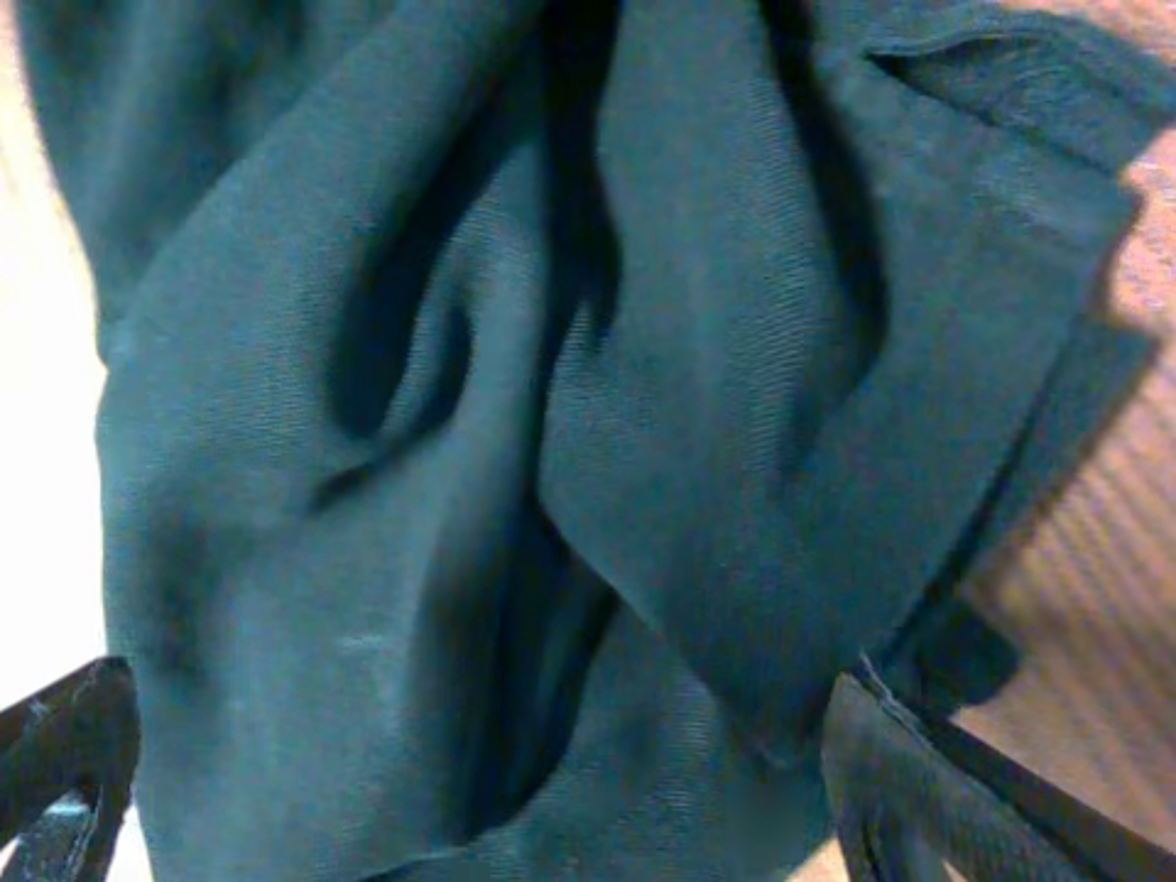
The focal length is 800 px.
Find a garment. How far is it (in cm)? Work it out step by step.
Location: (613, 356)
Opposite edges: (99, 439), (1079, 439)
Span in pixels = 1079 - 99 = 980 px
Real span: about 15.2 cm
Depth = focal length * real span / span in pixels = 800 * 15.2 / 980 = 12.4 cm
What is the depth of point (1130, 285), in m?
0.12
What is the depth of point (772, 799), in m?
0.12
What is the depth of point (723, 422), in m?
0.11
